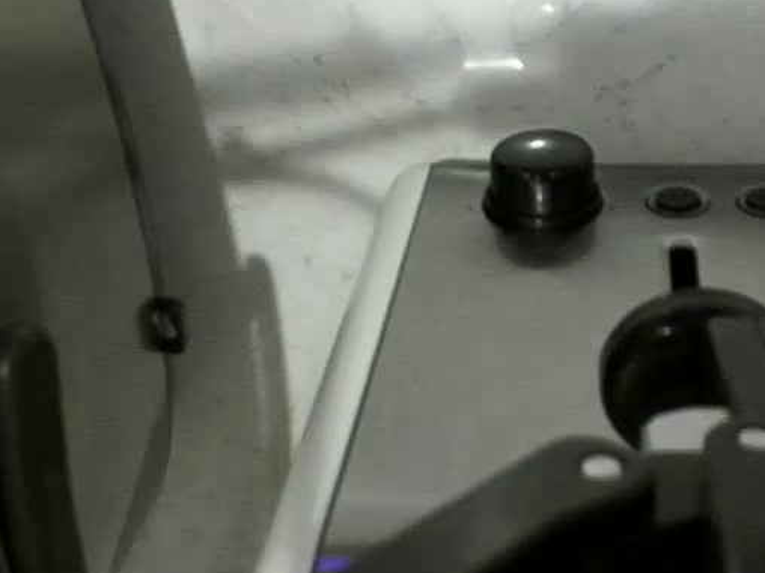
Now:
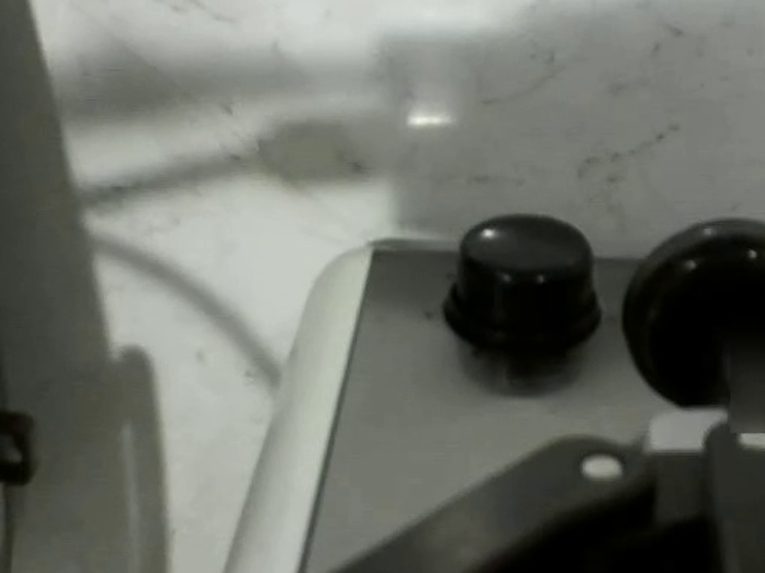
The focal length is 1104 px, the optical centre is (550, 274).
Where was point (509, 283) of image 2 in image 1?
[530, 179]
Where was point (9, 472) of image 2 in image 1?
[168, 345]
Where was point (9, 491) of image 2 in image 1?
[169, 359]
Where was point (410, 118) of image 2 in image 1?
[460, 62]
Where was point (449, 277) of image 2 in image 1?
[485, 181]
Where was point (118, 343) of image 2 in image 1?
[244, 252]
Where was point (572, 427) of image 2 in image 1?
[573, 283]
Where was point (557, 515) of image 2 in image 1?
on the gripper
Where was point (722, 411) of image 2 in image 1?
on the gripper
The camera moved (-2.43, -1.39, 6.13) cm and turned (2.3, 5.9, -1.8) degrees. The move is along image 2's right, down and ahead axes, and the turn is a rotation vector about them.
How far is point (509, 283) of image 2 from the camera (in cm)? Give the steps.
Same point in image 1: (530, 179)
Lens distortion: small
Corrected for the turn = (530, 179) rotated by (-2.3, -5.9, 1.8) degrees = (418, 221)
Parallax in x = 418 - 509 = -91 px
Pixels from centre = 418 - 550 = -132 px
Depth = (focal length · move right - pixels from centre · move ahead) / parallax = (1104 · (-2.43) - (-132) · 6.13) / (-91) = (-2682.72 - (-809.16)) / (-91) = -1873.56 / (-91) = 20.6 cm
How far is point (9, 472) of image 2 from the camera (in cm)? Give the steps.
Same point in image 1: (168, 345)
Lens distortion: small
Corrected for the turn = (168, 345) rotated by (-2.3, -5.9, 1.8) degrees = (31, 379)
Parallax in y = 379 - 472 = -93 px
Pixels from centre = 379 - 274 = 105 px
Depth = (focal length · move down - pixels from centre · move ahead) / parallax = (1104 · (-1.39) - 105 · 6.13) / (-93) = (-1534.56 - 643.65) / (-93) = -2178.21 / (-93) = 23.4 cm
